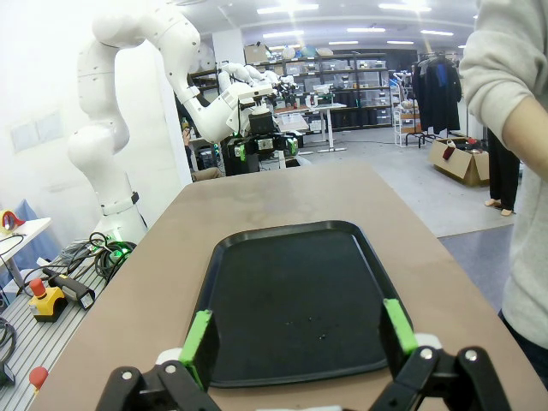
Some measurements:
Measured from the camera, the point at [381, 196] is 0.68 m away.
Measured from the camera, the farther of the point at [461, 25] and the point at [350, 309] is the point at [461, 25].
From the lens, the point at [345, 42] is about 5.36 m away.
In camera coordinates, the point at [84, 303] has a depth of 0.65 m.
